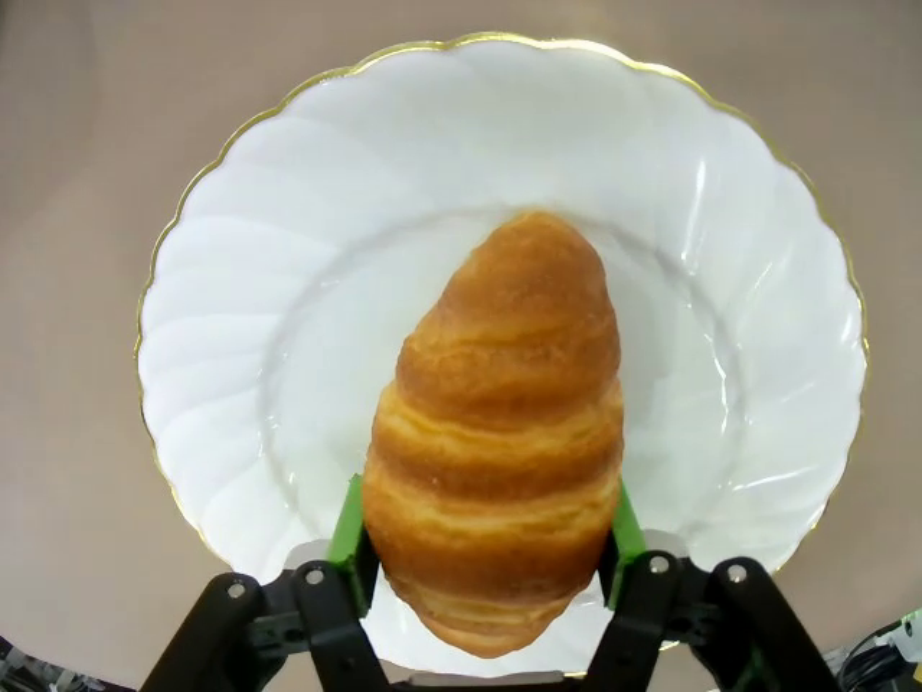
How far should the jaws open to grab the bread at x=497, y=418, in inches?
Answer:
2.2 inches wide.
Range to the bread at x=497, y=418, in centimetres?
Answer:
10.1 centimetres, roughly.
